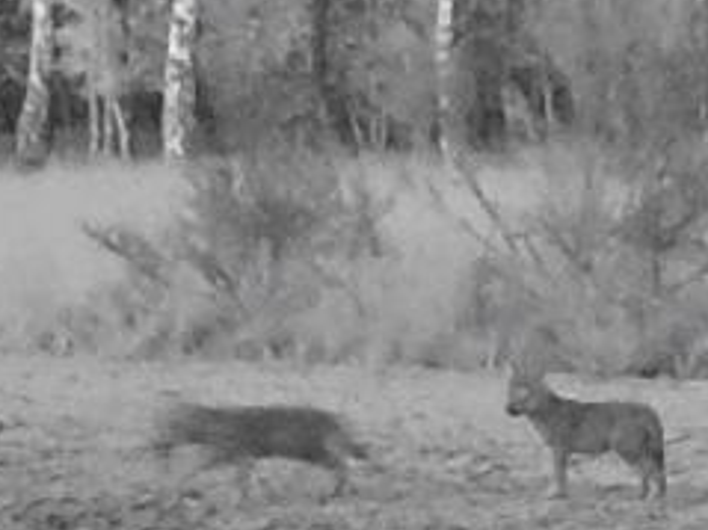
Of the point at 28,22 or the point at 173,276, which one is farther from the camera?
the point at 28,22

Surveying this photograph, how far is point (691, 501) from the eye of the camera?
1353 centimetres

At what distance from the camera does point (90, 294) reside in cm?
2329

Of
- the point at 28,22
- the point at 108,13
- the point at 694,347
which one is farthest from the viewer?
the point at 28,22

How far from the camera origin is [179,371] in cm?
2064

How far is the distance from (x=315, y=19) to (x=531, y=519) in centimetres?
3404

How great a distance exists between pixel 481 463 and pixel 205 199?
751 cm

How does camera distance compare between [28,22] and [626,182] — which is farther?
[28,22]

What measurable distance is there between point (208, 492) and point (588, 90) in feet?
24.6

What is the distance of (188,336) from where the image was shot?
22.0 meters

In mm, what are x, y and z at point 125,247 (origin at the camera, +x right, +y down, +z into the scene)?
(-1658, -128, 22565)

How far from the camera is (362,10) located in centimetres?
4975

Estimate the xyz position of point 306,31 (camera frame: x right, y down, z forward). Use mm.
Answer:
(-728, -3614, 47921)

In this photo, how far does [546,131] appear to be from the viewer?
70.3 feet

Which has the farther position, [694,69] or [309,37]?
[309,37]

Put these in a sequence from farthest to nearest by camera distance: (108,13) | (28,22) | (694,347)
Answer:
(28,22) > (108,13) > (694,347)

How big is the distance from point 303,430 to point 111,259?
11541 mm

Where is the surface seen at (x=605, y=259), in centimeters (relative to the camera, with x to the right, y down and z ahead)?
(168, -4, 2052)

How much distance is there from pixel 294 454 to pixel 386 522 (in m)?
0.71

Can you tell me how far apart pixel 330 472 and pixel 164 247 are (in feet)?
29.4

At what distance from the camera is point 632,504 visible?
13.3 metres

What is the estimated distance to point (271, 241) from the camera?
2218 cm

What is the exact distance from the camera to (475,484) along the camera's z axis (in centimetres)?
1431
